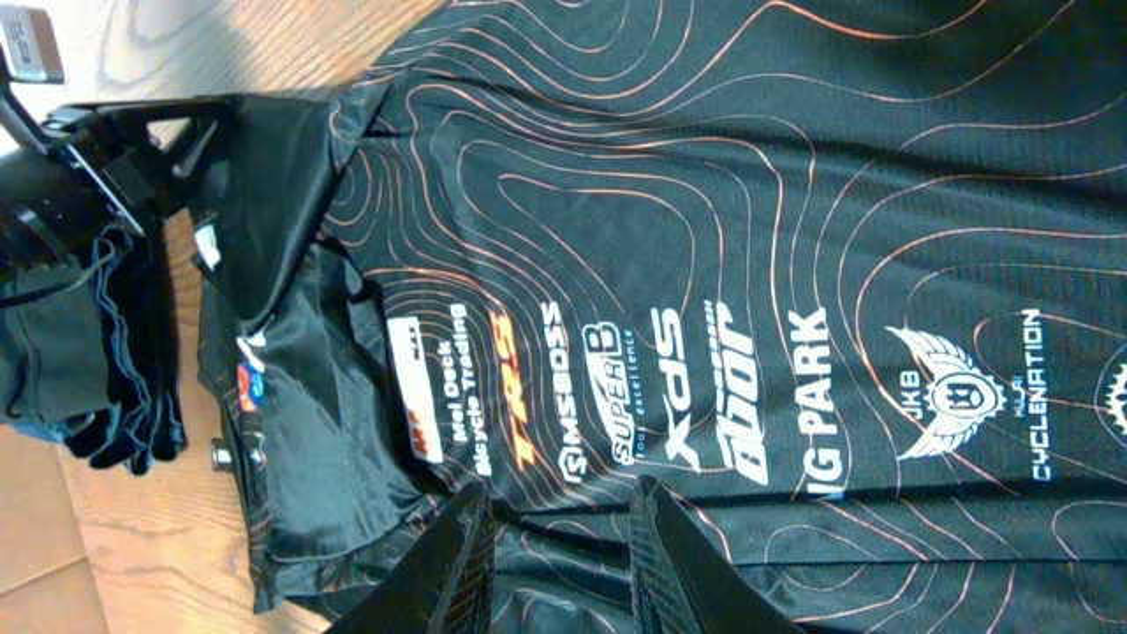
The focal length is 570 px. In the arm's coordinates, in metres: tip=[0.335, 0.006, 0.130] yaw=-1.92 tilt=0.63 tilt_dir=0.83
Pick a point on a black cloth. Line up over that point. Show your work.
Black cloth: at (729, 228)
Going straight down, the gripper lands at: (776, 348)
Error right in the picture ~ -0.020 m
Error up in the picture ~ 0.043 m
Picture right, in the arm's axes = (cos(yaw), sin(yaw)) = (cos(-1.92), sin(-1.92)) = (-0.342, -0.940)
Picture up, in the arm's axes = (-sin(yaw), cos(yaw)) = (0.940, -0.342)
Move = error right * picture right + error up * picture up = -0.020 * (-0.342, -0.940) + 0.043 * (0.940, -0.342) = (0.047, 0.004) m
Goal = tip + move = (0.335, 0.006) + (0.047, 0.004) = (0.382, 0.010) m
Length of the move = sqrt(0.047**2 + 0.004**2) = 0.047 m
Lined up to begin with (within 0.02 m)? 0.047 >= 0.02, so no
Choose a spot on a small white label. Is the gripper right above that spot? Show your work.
Small white label: at (409, 354)
Going straight down, the gripper lands at: (776, 348)
Error right in the picture ~ -0.201 m
Error up in the picture ~ -0.036 m
Picture right, in the arm's axes = (cos(yaw), sin(yaw)) = (cos(-1.92), sin(-1.92)) = (-0.342, -0.940)
Picture up, in the arm's axes = (-sin(yaw), cos(yaw)) = (0.940, -0.342)
Move = error right * picture right + error up * picture up = -0.201 * (-0.342, -0.940) + (-0.036) * (0.940, -0.342) = (0.035, 0.201) m
Goal = tip + move = (0.335, 0.006) + (0.035, 0.201) = (0.370, 0.207) m
Length of the move = sqrt(0.035**2 + 0.201**2) = 0.204 m
Lined up (within 0.02 m)? 0.204 >= 0.02, so no
